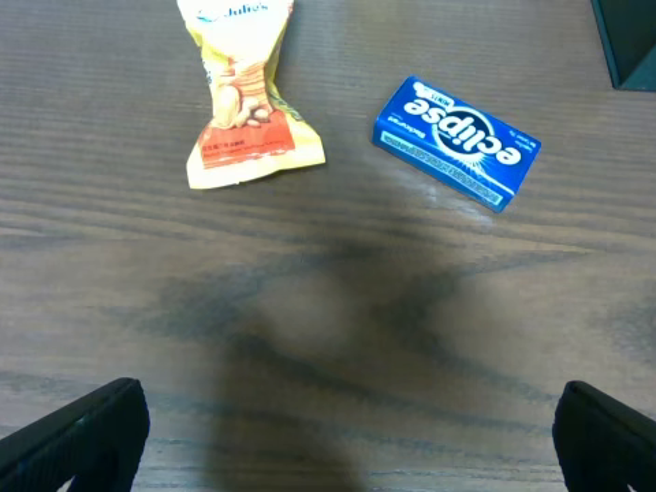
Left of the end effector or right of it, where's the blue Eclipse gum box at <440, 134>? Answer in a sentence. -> For alignment with the blue Eclipse gum box at <440, 134>, the direction of travel is right.
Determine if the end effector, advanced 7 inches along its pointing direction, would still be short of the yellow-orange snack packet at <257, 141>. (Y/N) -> N
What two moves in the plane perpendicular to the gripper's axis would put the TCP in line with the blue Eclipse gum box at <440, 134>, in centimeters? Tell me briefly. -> Go 4.5 centimeters to the right and 2.6 centimeters up.
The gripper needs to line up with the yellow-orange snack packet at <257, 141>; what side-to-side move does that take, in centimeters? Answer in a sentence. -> Lining my fingers up with the yellow-orange snack packet at <257, 141> takes a sideways move of 4.2 centimeters to the left.
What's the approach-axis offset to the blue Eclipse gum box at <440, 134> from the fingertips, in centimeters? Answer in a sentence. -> The fingertips would draw even with the blue Eclipse gum box at <440, 134> after a forward move of 14.7 centimeters.
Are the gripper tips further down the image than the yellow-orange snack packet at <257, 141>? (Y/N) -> Y.
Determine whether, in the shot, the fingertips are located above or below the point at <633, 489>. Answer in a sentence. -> In the shot, the fingertips are above the point at <633, 489>.
